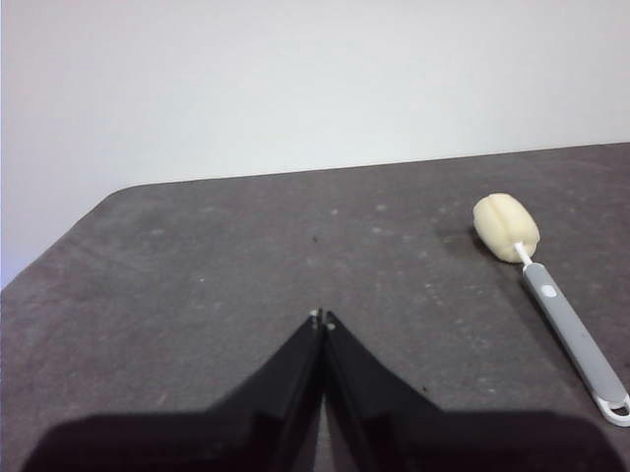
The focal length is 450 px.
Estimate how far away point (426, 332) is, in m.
0.362
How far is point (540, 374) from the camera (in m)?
0.314
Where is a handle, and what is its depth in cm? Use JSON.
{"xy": [600, 378], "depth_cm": 29.0}
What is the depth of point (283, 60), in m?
0.686
